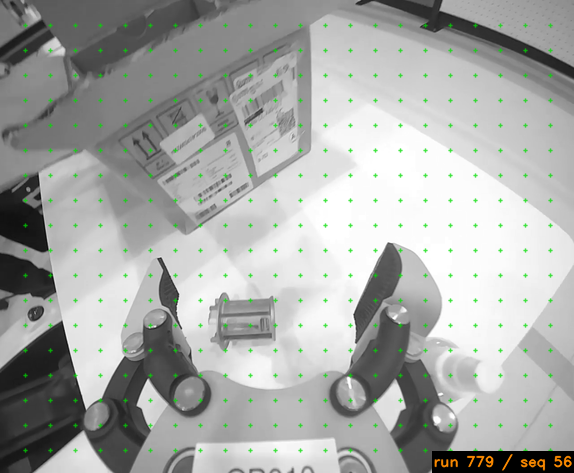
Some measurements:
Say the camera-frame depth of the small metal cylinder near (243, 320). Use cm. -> 19.7 cm
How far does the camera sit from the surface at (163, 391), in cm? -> 6.0 cm
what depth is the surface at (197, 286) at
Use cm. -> 27.3 cm
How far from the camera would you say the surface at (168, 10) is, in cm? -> 33.4 cm
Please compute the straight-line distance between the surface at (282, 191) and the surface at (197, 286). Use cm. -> 17.1 cm
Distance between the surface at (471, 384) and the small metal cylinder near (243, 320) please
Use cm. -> 16.3 cm
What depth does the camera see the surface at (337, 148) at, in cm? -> 33.8 cm
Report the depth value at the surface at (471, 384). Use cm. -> 10.2 cm
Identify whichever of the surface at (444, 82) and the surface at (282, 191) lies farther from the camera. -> the surface at (444, 82)
